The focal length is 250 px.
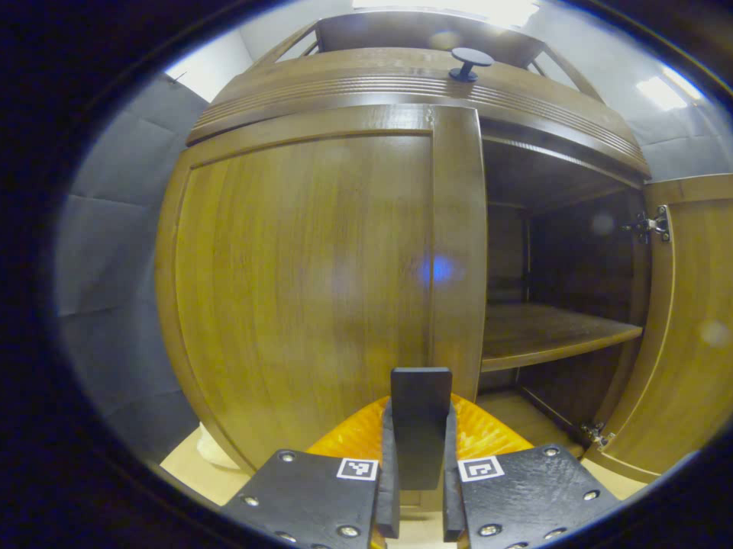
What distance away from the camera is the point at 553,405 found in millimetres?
321

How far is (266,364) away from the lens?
173mm

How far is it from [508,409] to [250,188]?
62.1cm

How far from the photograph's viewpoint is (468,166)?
140 mm

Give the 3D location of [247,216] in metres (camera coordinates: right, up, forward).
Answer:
(-0.092, 0.049, 0.166)

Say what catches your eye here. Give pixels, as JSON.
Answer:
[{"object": "shoe cabinet", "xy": [411, 83]}, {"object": "black knob", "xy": [467, 62]}, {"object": "bare shelf", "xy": [549, 332]}]

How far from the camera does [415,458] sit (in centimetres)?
9.4

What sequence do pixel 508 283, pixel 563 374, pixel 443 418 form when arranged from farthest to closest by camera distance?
1. pixel 508 283
2. pixel 563 374
3. pixel 443 418

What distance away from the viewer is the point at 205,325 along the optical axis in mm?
181

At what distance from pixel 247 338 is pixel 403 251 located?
14.2cm

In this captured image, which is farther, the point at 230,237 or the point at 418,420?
the point at 230,237

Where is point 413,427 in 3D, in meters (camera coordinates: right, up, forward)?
(0.021, -0.094, 0.106)

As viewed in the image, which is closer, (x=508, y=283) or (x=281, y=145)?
(x=281, y=145)

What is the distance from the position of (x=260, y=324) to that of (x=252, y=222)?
8.6 cm

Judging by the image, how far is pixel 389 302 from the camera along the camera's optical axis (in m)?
0.16

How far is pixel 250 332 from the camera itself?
0.17m

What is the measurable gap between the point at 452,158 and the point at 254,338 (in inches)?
8.20

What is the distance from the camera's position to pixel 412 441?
0.10 metres
